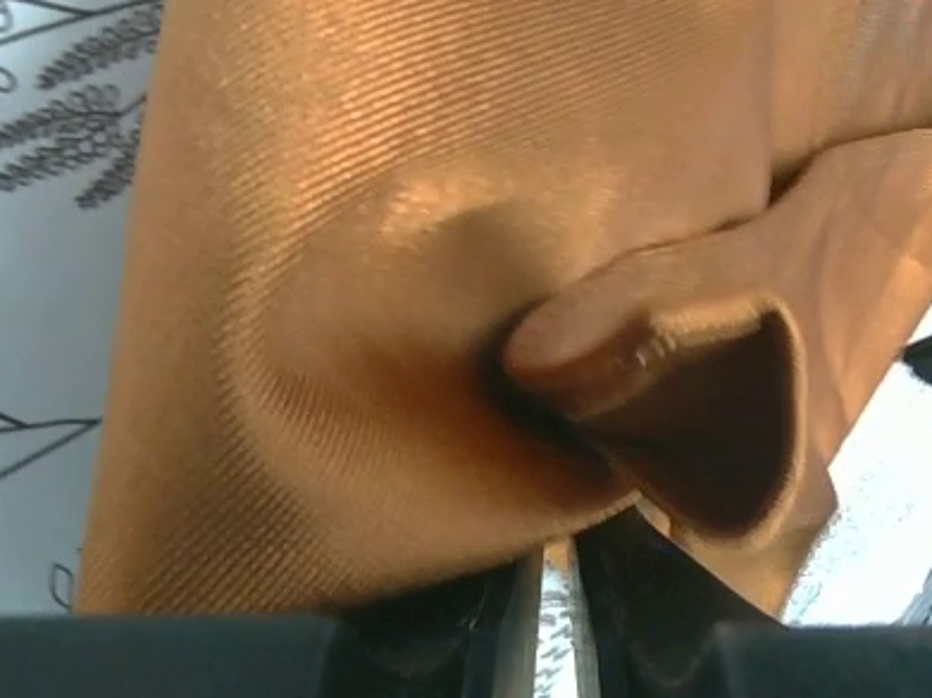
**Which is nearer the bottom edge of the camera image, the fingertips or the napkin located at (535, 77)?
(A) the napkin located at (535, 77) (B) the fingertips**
B

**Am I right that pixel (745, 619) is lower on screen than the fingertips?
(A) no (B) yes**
B

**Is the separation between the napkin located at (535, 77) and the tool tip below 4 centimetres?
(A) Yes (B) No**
B

